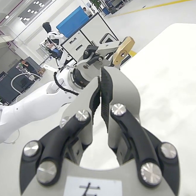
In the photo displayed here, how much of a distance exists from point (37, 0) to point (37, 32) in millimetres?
1403

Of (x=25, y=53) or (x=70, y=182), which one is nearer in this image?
(x=70, y=182)

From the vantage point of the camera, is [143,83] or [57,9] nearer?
[143,83]

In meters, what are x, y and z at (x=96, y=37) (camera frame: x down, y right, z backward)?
(-0.878, -0.011, -1.966)

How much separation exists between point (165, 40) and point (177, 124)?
369mm

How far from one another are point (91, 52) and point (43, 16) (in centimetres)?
681.4

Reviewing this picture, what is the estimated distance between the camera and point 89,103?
99 mm

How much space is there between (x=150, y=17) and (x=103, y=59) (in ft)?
10.717

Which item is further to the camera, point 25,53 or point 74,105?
point 25,53

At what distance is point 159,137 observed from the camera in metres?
0.309

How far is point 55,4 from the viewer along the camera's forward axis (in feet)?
18.283

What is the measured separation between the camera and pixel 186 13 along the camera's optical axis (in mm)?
2005

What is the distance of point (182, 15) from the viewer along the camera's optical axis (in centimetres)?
205.5

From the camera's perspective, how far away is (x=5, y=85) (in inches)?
184.91

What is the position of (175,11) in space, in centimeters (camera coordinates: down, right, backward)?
(-149.3, 138.1, -226.4)

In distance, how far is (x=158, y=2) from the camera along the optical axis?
126.15 inches

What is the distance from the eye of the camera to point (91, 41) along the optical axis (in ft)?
6.468

